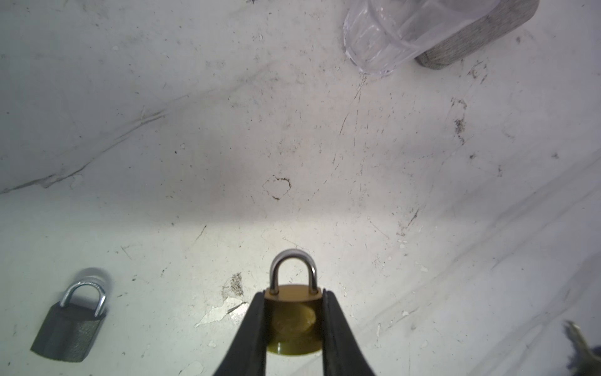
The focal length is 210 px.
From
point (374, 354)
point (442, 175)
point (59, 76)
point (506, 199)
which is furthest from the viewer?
point (506, 199)

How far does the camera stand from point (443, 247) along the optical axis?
22.9cm

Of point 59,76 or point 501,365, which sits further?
point 501,365

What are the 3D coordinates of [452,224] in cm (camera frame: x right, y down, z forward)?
(17.4, 4.1, 23.3)

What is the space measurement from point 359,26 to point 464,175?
18.8cm

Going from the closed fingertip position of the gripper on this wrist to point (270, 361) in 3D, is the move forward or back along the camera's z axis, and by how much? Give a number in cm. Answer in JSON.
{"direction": "back", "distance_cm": 3.4}

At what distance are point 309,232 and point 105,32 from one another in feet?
0.723

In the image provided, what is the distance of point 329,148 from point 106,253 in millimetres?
197

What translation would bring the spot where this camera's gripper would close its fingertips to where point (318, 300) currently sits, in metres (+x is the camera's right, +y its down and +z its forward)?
(0.010, -0.008, -0.010)

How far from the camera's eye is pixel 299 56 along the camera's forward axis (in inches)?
7.70

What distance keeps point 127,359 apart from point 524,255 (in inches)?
16.59

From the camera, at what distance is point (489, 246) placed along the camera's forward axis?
244 millimetres

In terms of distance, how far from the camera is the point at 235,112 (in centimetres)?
18.2

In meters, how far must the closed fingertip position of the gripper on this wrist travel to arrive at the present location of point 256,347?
0.036

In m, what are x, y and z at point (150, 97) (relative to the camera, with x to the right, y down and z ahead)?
(-0.114, -0.065, 0.168)

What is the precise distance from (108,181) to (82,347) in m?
0.109

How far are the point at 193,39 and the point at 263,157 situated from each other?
107 mm

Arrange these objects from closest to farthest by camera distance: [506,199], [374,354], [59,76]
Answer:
[59,76] → [374,354] → [506,199]

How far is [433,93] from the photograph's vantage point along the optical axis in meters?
0.229

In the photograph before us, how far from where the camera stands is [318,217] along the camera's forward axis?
0.198 m

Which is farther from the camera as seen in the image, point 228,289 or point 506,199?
point 506,199

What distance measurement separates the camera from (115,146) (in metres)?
0.162

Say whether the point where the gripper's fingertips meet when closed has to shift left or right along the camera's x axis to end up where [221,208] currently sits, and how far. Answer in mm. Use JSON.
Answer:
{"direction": "left", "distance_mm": 61}

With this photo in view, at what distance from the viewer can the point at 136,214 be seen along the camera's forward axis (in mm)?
164

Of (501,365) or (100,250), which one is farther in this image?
(501,365)

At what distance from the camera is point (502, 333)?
247 mm

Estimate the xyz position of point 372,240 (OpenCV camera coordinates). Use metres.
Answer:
(0.077, 0.051, 0.210)
